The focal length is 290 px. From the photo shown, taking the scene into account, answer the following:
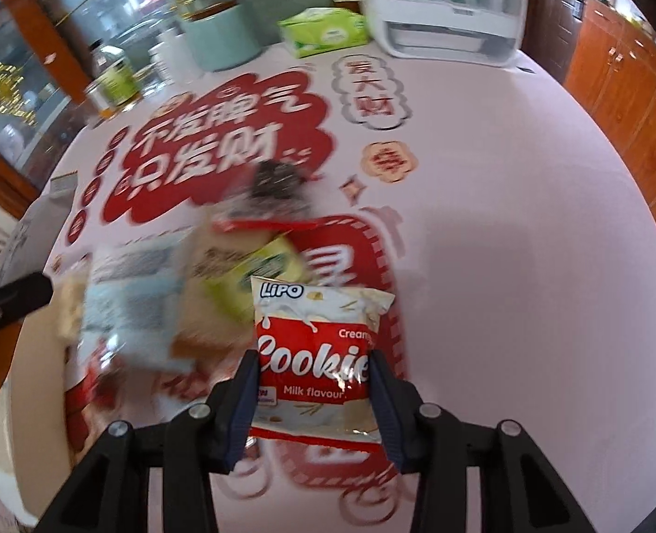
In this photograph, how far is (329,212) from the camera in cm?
24.0

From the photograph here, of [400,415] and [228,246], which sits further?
[228,246]

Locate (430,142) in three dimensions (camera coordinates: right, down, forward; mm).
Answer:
(108, -130, 264)

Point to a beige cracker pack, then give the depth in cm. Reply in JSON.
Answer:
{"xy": [214, 265], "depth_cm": 20.0}

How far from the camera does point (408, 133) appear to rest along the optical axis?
0.273m

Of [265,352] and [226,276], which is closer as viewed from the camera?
[265,352]

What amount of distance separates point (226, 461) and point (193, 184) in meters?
0.294

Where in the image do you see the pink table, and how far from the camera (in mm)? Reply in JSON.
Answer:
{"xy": [521, 243], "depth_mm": 206}

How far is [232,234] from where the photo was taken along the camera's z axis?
215 mm

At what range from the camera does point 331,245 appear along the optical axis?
0.226 metres

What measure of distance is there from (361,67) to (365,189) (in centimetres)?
25.6

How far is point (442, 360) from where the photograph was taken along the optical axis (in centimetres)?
17.8

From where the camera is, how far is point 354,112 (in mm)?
298

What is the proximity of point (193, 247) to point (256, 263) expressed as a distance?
5.9 centimetres

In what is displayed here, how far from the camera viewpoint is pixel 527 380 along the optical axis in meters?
0.161

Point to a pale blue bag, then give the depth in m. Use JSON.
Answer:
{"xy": [131, 307], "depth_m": 0.195}

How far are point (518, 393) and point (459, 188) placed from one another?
181 millimetres

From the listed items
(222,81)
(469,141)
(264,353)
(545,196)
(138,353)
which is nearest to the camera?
(264,353)

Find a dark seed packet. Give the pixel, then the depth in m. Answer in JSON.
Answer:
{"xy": [277, 186], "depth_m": 0.233}

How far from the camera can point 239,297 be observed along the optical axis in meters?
0.187

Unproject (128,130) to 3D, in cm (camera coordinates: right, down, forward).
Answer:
(-36.9, -26.4, 39.1)
